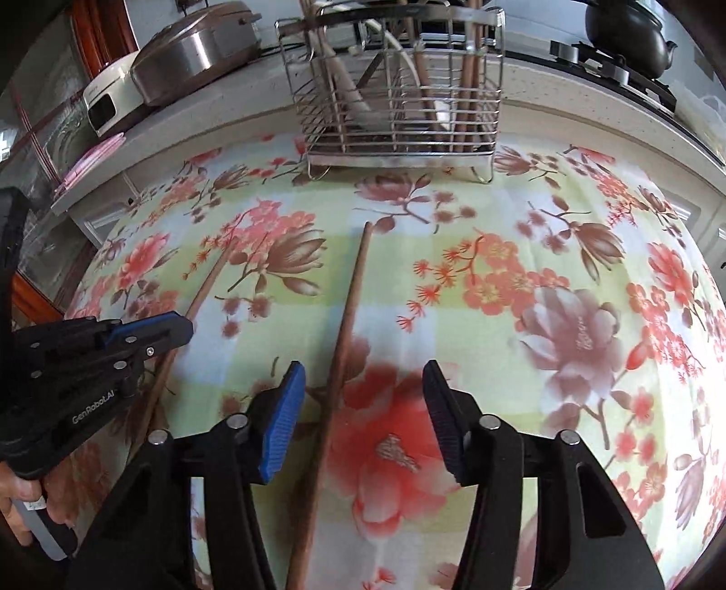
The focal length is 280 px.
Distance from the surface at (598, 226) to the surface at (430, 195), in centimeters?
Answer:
Just about 15.1 cm.
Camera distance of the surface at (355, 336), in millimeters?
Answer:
Its depth is about 145 mm.
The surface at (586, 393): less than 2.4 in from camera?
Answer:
no
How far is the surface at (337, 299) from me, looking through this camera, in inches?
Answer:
Somewhere near 6.3 in.
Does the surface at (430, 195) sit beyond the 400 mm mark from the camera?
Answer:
no
